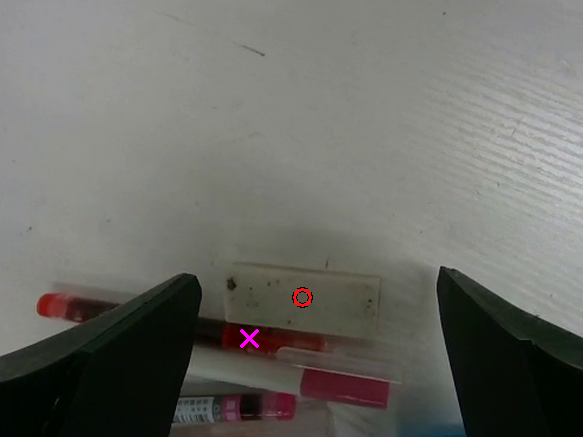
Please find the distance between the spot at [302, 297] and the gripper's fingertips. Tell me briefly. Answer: approx 15 mm
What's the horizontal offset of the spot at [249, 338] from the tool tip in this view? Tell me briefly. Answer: About 25 mm left.
